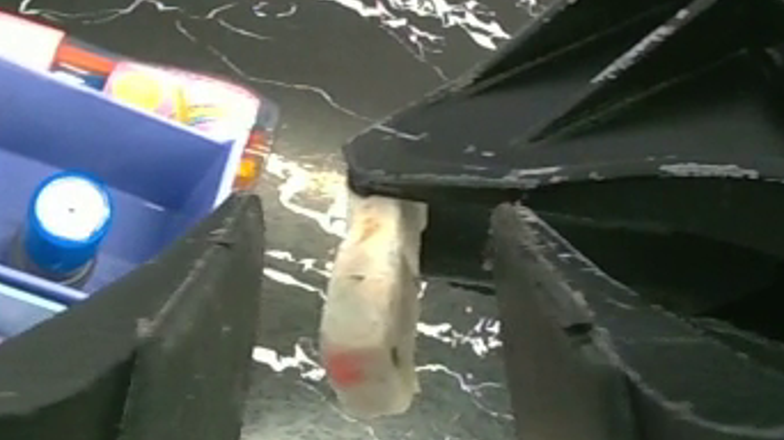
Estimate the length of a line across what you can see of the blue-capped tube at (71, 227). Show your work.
Actual size ≈ 2.5 cm
Opposite edges: (29, 211), (101, 240)
Apparent size = √((101 - 29)² + (240 - 211)²) = 78 px
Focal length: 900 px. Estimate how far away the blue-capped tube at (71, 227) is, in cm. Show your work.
Distance from the camera = focal length × actual size / apparent size = 900 × 2.5 / 78 = 28.8 cm
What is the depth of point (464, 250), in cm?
17.1
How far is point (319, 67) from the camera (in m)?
0.452
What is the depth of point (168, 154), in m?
0.344
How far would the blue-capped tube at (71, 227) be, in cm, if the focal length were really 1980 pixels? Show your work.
Distance from the camera = focal length × actual size / apparent size = 1980 × 2.5 / 78 = 63.5 cm
